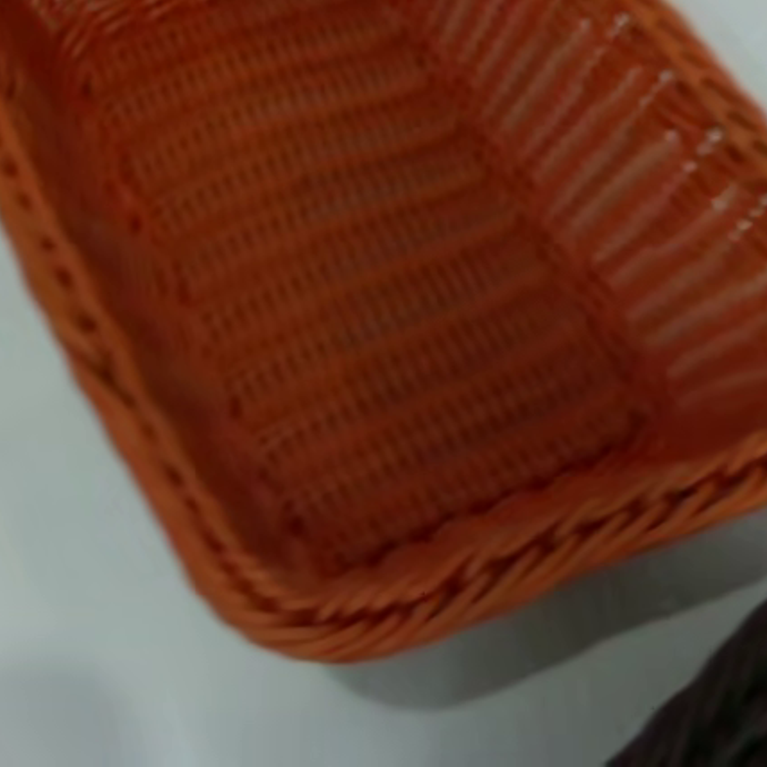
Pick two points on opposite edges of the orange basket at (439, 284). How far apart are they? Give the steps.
True size ≈ 20.2 cm
Edges: (51, 321), (706, 52)
Size in pixels = √((706 - 51)² + (321 - 52)²) = 708 px
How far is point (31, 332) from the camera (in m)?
0.354
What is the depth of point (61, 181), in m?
0.309
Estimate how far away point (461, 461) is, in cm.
32.8
